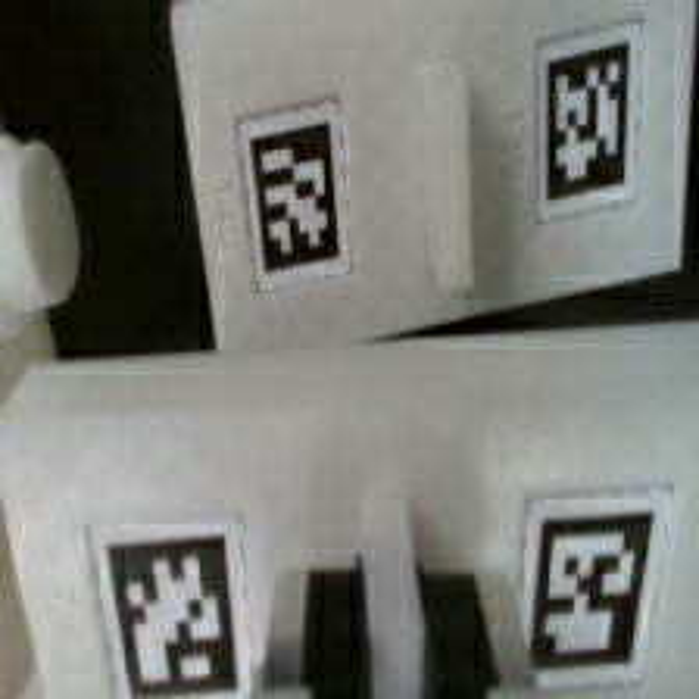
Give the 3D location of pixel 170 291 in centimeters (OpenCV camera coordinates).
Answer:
(-5.3, -0.9, 14.3)

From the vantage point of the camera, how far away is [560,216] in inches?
5.04

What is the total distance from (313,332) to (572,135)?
0.236ft

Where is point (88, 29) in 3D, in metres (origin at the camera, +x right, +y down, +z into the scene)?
(-0.069, -0.046, 0.128)

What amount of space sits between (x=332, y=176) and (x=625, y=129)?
0.242 feet

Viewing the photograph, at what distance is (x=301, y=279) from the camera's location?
0.131 m

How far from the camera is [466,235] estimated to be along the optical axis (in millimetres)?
110

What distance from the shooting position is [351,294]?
0.132 m

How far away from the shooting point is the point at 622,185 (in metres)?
0.127

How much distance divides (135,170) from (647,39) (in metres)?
0.133

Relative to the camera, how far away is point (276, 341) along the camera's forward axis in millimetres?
134

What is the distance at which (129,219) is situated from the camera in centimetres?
13.8

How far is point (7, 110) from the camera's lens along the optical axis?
131mm

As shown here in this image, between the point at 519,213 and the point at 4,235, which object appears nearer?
the point at 4,235

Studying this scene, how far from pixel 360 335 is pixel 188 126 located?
0.174ft

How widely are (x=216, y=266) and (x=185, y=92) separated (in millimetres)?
25

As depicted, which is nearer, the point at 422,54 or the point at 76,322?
the point at 422,54

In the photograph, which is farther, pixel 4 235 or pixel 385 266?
pixel 385 266

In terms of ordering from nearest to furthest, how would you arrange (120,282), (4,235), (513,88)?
(4,235) → (513,88) → (120,282)

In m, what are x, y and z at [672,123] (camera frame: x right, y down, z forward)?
(0.080, -0.031, 0.124)

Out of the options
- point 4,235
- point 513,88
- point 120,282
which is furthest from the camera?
point 120,282

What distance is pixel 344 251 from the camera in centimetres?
12.9
